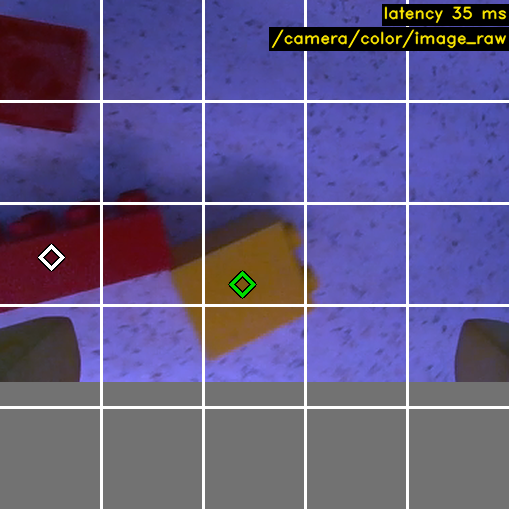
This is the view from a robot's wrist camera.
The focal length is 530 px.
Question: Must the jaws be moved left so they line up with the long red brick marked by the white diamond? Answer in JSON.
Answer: {"answer": true}

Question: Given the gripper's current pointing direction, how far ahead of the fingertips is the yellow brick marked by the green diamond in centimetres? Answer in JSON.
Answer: {"answer_cm": 5.9}

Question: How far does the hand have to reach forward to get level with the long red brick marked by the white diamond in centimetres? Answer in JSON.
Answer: {"answer_cm": 5.2}

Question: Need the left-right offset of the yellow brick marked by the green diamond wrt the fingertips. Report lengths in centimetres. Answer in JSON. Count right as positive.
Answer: {"right_cm": -0.7}

